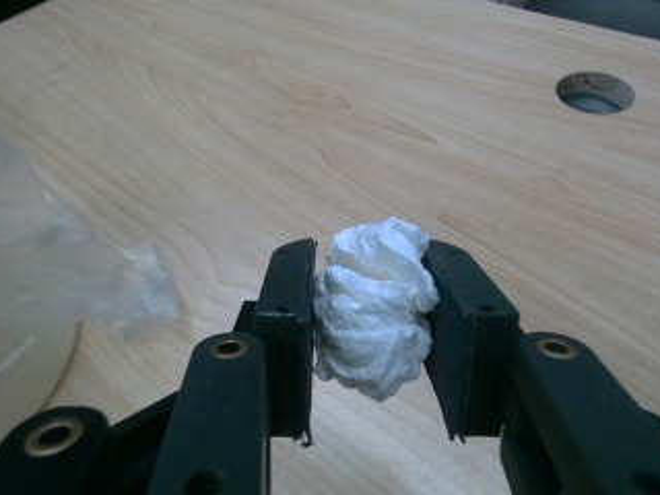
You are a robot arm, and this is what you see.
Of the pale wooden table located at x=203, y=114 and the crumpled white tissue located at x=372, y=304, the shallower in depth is the crumpled white tissue.
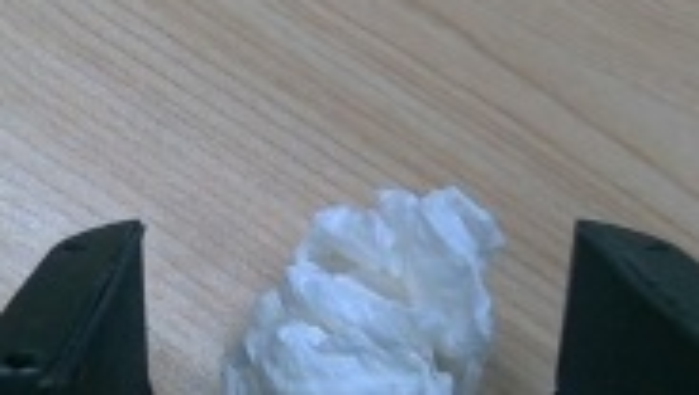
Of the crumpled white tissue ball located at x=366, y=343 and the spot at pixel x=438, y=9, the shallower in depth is the crumpled white tissue ball located at x=366, y=343.
